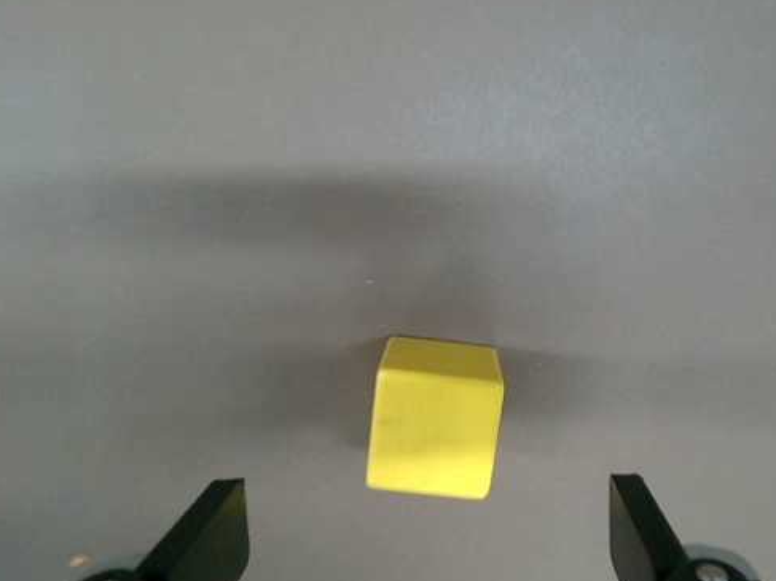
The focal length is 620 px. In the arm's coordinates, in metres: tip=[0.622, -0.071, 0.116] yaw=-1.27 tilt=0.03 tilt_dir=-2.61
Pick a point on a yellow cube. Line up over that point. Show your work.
Yellow cube: pixel (432, 417)
Where the gripper would land: (438, 392)
Gap right in the picture ≈ -0.002 m
Gap up in the picture ≈ -0.010 m
Picture right, in the arm's axes = (cos(yaw), sin(yaw)) = (cos(-1.27), sin(-1.27)) = (0.296, -0.955)
Picture up, in the arm's axes = (-sin(yaw), cos(yaw)) = (0.955, 0.296)
Move = gap right * picture right + gap up * picture up = -0.002 * (0.296, -0.955) + (-0.010) * (0.955, 0.296) = (-0.010, -0.001) m
Target = tip + move = (0.622, -0.071) + (-0.010, -0.001) = (0.612, -0.072) m
Distance to move = sqrt((-0.010)^2 + (-0.001)^2) = 0.010 m
Lined up before the move (within 0.02 m)? 0.010 < 0.02, so yes
